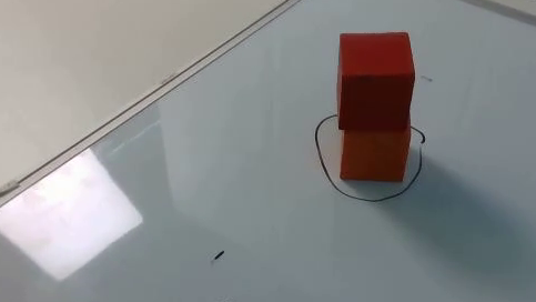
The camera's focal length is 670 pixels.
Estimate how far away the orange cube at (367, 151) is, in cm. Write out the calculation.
Physical size ≈ 4.7 cm
Edge pixels: (343, 150), (407, 153)
Size in the image = √((407 - 343)² + (153 - 150)²) = 64 px
Distance = focal length × physical size / size in the image = 670 × 4.7 / 64 = 49.2 cm
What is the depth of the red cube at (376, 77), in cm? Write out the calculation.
Physical size ≈ 6.8 cm
Edge pixels: (376, 33), (376, 130)
Size in the image = 130 - 33 = 97 px
Distance = focal length × physical size / size in the image = 670 × 6.8 / 97 = 47.0 cm
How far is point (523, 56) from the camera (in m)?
0.63
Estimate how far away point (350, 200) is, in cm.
51.8
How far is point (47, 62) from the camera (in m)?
0.66
